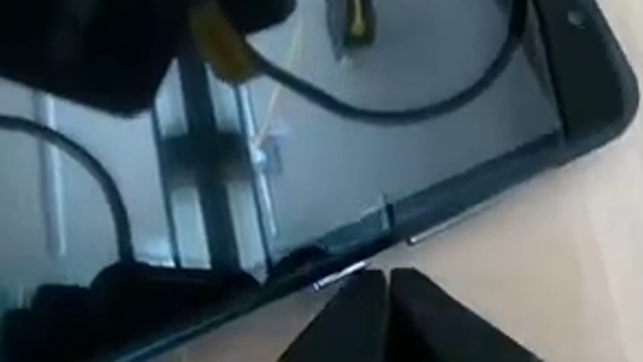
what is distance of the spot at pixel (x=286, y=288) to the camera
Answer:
4.5 in or so.
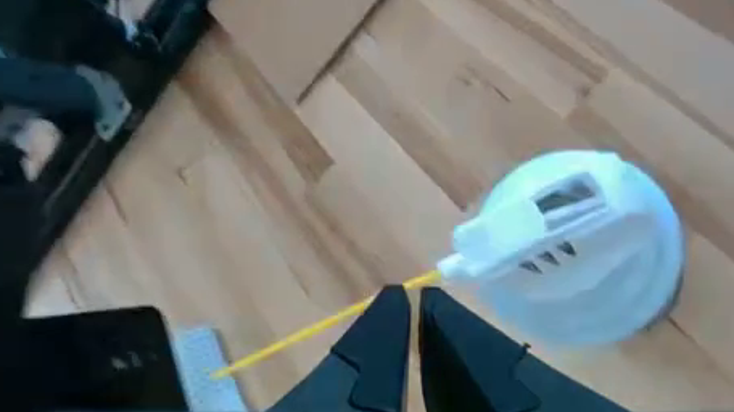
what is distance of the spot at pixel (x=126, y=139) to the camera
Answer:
21.9 in or so.
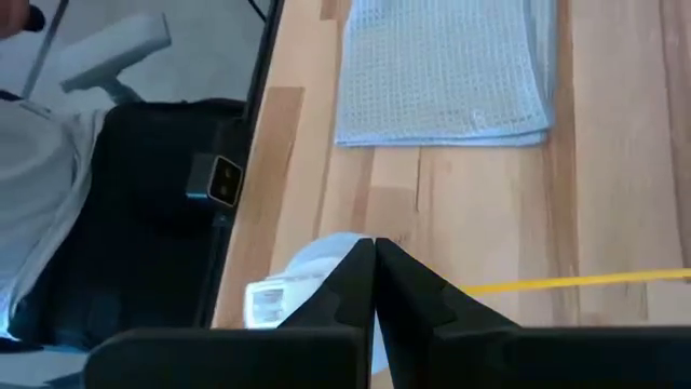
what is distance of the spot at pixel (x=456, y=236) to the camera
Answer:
12.6 in or so.
